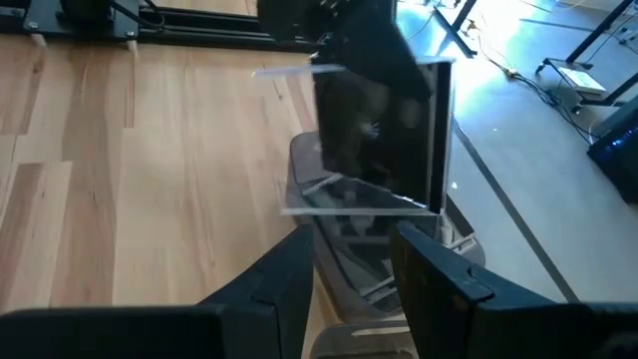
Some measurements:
Q1. Given 14cm, is pixel (446, 67) nearer the camera than that? Yes or no?
A1. No

Q2. Given 12cm, is pixel (440, 146) nearer the camera than that? Yes or no?
A2. No

Q3. Given 300cm, is pixel (590, 268) nearer the camera than that? Yes or no?
A3. Yes

Q4. Given 10cm, is pixel (380, 108) nearer the camera than that? Yes or no?
A4. No

Q5. Given 40cm, is pixel (380, 309) nearer the camera than that? Yes or no?
A5. Yes

